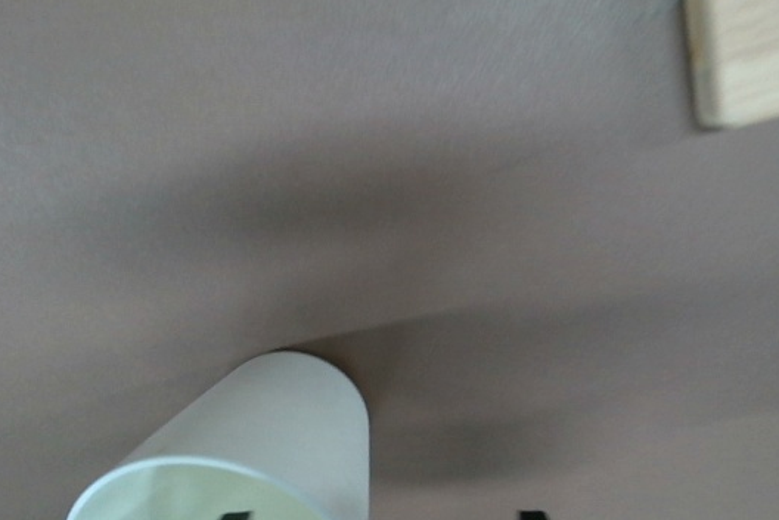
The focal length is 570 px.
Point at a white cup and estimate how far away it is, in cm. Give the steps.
Pixel: (273, 445)
Opposite edges: (71, 512), (366, 512)
Size in pixels = 366 - 71 = 295 px
Real size ≈ 7.2 cm
Distance = focal length × real size / size in pixels = 570 × 7.2 / 295 = 13.9 cm
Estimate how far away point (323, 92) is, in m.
0.173
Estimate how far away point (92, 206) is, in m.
0.189
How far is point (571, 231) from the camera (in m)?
0.185
